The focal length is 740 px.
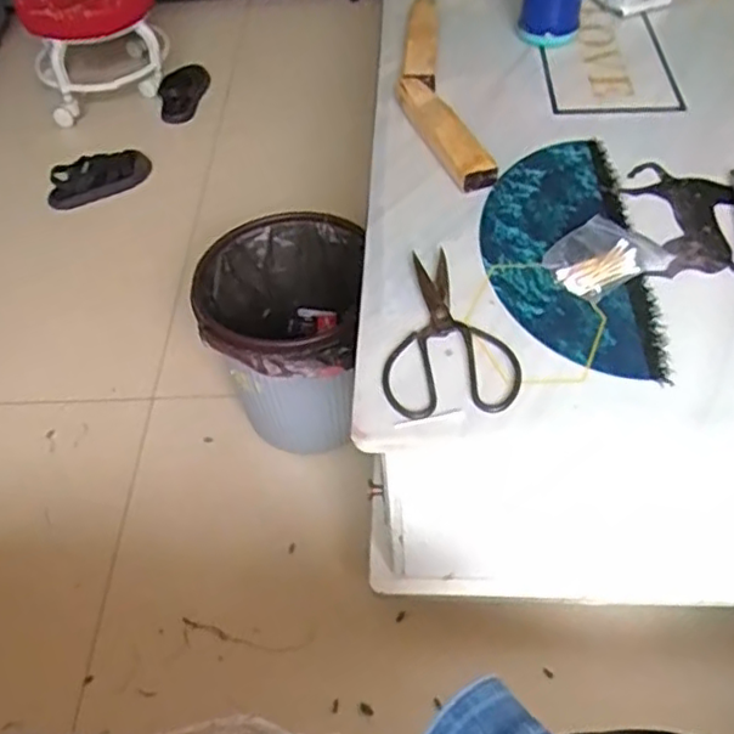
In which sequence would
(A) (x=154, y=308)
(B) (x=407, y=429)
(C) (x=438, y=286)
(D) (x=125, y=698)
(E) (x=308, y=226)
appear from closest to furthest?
(B) (x=407, y=429)
(C) (x=438, y=286)
(D) (x=125, y=698)
(E) (x=308, y=226)
(A) (x=154, y=308)

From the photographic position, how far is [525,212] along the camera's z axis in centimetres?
79.1

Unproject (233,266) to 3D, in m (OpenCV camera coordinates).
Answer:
(-0.184, -0.139, 1.020)

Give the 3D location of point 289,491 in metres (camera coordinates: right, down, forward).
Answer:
(-0.108, 0.175, 1.036)

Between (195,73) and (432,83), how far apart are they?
0.976m

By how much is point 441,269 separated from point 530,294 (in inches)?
3.50

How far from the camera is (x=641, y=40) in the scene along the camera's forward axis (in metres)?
1.015

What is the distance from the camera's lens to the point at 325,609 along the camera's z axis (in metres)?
0.917

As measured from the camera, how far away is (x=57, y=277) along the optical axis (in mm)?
1461

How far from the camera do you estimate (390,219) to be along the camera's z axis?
0.782 metres

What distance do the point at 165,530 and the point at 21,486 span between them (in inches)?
9.66

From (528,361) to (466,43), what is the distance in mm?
571

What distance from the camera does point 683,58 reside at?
0.979 metres

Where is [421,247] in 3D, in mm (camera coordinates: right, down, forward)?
(54, -120, 741)

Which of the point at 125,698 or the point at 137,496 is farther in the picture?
the point at 137,496

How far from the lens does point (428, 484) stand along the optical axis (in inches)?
26.44

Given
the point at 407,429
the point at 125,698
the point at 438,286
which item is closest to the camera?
the point at 407,429

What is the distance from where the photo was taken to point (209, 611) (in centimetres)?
93.5

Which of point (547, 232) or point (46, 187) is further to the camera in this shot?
point (46, 187)

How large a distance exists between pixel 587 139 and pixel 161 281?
0.922 m

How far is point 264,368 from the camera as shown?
865mm

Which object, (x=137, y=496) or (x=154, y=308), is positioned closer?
(x=137, y=496)

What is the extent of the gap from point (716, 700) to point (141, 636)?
696mm
